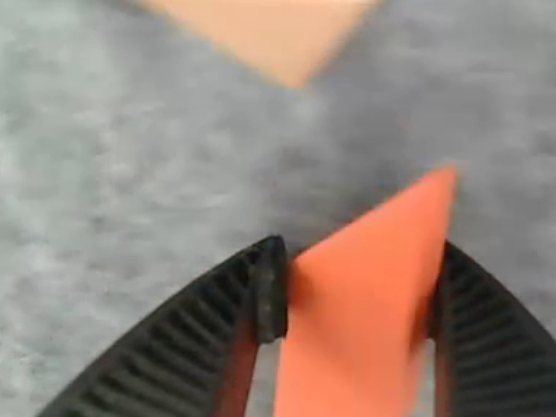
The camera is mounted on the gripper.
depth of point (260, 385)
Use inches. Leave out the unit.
5.3
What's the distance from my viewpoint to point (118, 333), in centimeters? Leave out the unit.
13.3
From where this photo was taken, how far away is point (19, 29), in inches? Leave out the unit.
4.2
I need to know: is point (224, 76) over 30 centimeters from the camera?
No.
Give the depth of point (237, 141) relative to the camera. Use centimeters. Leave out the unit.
11.4
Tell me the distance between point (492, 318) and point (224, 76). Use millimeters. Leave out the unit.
58
